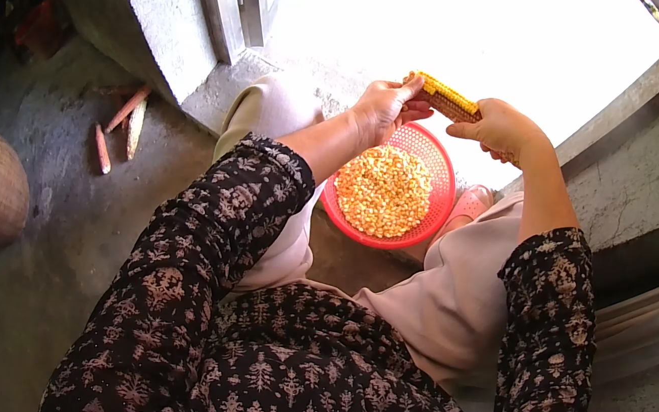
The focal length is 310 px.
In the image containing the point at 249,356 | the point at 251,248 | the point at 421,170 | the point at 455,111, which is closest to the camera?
the point at 249,356

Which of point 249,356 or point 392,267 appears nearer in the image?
point 249,356

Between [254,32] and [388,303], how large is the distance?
839mm

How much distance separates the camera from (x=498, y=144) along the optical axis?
1.013 ft

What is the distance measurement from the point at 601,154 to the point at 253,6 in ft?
3.01

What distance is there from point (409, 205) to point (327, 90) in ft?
1.35

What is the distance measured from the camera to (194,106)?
2.814ft

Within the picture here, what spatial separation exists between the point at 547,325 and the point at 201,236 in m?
0.32

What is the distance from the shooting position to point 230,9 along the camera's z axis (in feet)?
2.29

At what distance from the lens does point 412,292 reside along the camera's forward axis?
407 millimetres

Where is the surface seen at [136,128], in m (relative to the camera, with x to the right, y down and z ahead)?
(-0.655, -0.235, 0.866)

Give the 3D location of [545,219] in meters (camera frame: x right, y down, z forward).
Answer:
(0.207, 0.016, 0.248)

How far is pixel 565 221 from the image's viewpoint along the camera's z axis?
23.7cm

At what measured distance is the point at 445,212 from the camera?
2.182 ft

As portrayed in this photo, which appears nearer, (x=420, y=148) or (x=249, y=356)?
(x=249, y=356)

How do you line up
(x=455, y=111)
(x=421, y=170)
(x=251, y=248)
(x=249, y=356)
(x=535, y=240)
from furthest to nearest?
(x=421, y=170)
(x=455, y=111)
(x=251, y=248)
(x=535, y=240)
(x=249, y=356)

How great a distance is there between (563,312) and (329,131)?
0.999ft

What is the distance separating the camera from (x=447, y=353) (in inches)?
12.91

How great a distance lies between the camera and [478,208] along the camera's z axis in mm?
697

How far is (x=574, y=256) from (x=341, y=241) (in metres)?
0.61

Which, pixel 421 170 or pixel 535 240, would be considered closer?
pixel 535 240

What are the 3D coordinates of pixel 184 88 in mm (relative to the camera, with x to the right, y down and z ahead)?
(-459, -345, 836)

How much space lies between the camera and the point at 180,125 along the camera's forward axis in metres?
0.89
